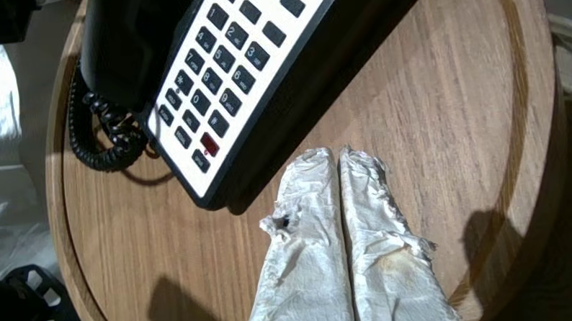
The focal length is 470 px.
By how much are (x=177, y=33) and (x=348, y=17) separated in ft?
0.374

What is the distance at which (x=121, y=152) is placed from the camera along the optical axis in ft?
1.176

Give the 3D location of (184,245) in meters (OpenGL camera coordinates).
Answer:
(-0.072, -0.060, -0.324)

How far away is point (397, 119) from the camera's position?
24.9 cm

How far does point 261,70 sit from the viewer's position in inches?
9.86

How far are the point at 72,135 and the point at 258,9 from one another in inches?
8.99

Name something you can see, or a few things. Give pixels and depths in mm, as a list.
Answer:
- table [444, 74]: 237 mm
- phone [264, 38]: 250 mm

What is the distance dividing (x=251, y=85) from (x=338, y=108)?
52 millimetres

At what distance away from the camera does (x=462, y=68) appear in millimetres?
232

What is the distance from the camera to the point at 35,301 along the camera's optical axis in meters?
0.616

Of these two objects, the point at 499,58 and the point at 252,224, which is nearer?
the point at 499,58

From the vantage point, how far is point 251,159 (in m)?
0.274

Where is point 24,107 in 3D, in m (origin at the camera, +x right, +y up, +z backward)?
(-0.322, 0.064, -0.578)

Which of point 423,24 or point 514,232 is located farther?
point 423,24

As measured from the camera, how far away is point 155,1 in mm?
279

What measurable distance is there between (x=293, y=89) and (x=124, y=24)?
11.1 cm

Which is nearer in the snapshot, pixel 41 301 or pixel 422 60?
pixel 422 60

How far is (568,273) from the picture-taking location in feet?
2.234
